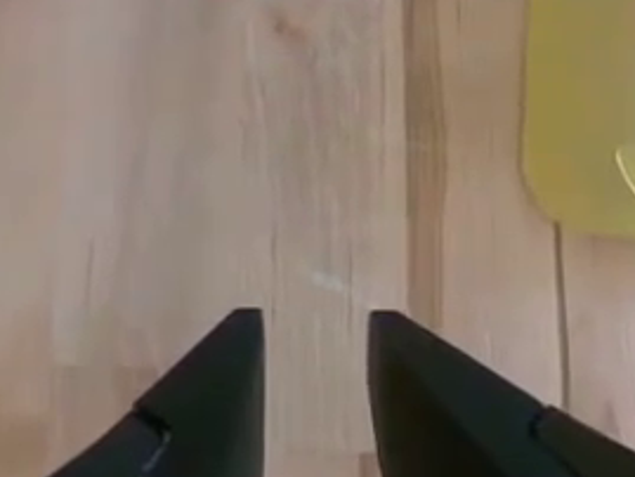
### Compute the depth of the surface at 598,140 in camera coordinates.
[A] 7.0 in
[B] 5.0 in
[A] 7.0 in

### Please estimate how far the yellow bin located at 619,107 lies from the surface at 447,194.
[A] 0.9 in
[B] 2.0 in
[B] 2.0 in

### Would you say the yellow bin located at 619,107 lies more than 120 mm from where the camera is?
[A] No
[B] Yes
[B] Yes

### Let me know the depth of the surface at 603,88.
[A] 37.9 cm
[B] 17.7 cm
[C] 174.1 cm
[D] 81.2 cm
[B] 17.7 cm

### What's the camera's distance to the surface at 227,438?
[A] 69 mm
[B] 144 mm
[A] 69 mm

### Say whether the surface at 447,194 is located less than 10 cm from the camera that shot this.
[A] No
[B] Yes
[A] No

